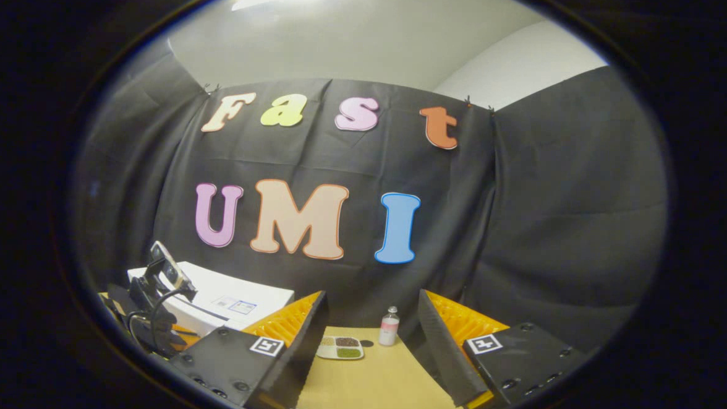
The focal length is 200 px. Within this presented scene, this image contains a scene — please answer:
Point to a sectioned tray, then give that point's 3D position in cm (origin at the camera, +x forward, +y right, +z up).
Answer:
(340, 348), at (50.4, -8.8, -55.5)

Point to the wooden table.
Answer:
[373,385]

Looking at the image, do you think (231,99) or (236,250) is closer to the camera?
(236,250)

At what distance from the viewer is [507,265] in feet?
1.90

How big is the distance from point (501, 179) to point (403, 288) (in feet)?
2.28

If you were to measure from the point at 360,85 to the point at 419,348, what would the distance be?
1615 millimetres

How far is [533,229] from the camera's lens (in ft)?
1.69

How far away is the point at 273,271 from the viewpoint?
693mm

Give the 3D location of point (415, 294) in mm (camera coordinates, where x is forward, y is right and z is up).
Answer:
(720, 213, -423)

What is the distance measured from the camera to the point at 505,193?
692 millimetres

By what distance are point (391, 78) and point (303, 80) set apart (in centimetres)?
150.4

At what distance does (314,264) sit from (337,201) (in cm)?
29.4

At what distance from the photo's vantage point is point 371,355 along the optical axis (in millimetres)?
492

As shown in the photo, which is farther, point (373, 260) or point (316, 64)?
point (316, 64)

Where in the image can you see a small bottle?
(389, 326)

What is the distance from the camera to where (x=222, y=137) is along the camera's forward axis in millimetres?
753

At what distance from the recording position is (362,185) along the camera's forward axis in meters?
0.80

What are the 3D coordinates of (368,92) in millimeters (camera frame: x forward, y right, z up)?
(932, 21, 700)

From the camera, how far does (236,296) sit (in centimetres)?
37.9
